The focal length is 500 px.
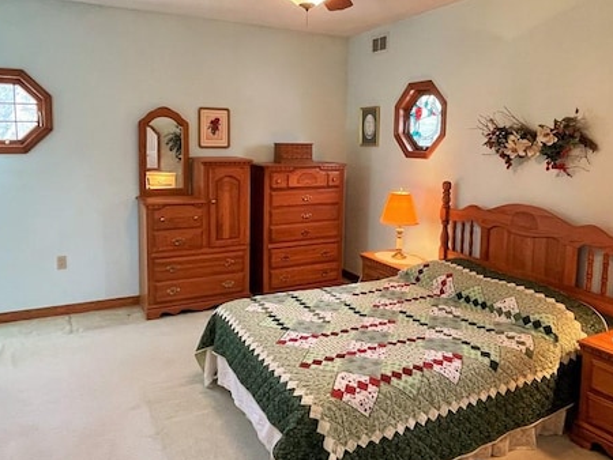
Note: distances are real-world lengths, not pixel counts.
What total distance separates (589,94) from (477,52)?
986mm

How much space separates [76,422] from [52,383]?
0.56 m

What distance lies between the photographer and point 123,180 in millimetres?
4416

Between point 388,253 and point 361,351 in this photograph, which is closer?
point 361,351

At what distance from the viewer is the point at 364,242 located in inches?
206

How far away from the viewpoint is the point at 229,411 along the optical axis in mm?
2898

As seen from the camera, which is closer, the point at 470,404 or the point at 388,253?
the point at 470,404

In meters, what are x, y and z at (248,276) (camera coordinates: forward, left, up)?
(4.68, 0.54, -0.43)

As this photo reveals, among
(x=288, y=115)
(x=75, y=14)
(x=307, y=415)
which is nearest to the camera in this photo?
(x=307, y=415)

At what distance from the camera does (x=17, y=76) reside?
390 centimetres

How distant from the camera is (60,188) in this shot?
13.8 ft

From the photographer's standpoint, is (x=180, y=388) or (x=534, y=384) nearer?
(x=534, y=384)

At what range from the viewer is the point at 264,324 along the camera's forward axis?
2774 millimetres

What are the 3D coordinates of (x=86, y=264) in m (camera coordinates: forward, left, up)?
(4.41, 1.93, -0.30)

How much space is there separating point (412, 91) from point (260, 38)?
63.1 inches

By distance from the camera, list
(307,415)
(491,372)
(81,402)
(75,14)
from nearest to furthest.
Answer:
(307,415), (491,372), (81,402), (75,14)

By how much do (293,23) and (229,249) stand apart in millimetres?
2224

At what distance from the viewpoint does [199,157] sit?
464 centimetres

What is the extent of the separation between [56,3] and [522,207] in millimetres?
3935

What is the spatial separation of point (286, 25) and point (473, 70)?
1920mm

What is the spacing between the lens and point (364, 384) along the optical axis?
217 centimetres

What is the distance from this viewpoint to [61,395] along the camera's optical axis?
10.1 ft

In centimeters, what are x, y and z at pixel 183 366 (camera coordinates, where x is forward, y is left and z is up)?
(345, 83, -92)
